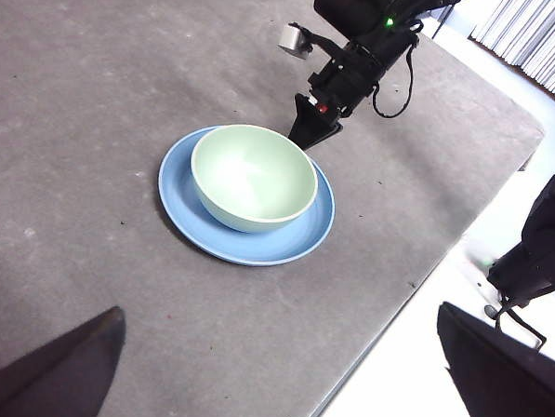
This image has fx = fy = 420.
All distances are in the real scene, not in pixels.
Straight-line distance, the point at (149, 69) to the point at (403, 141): 40 centimetres.
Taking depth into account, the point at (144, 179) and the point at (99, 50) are 23 centimetres apart.
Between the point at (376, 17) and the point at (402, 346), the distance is 34 centimetres.
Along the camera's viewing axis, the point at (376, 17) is 44 centimetres out.
